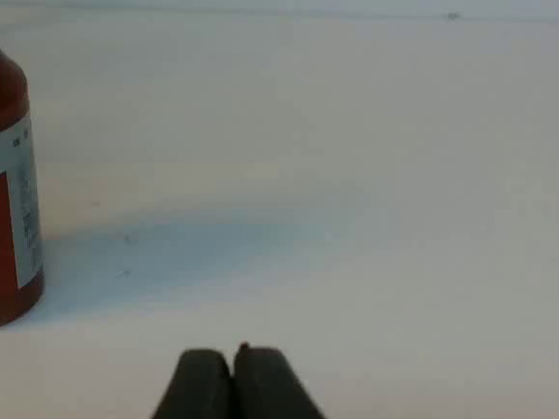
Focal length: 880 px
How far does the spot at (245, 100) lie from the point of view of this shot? 50 centimetres
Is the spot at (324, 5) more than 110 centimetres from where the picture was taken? no
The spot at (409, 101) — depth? 51 centimetres
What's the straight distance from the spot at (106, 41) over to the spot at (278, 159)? 17 centimetres
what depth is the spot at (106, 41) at 55 centimetres
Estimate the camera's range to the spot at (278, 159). 45 centimetres
